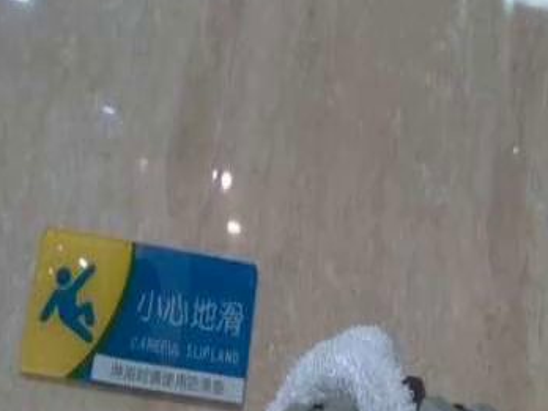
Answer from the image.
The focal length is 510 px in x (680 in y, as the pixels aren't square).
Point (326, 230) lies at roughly 0.305 m from the camera.
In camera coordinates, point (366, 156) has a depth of 0.313 m.
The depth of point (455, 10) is 0.332 m.
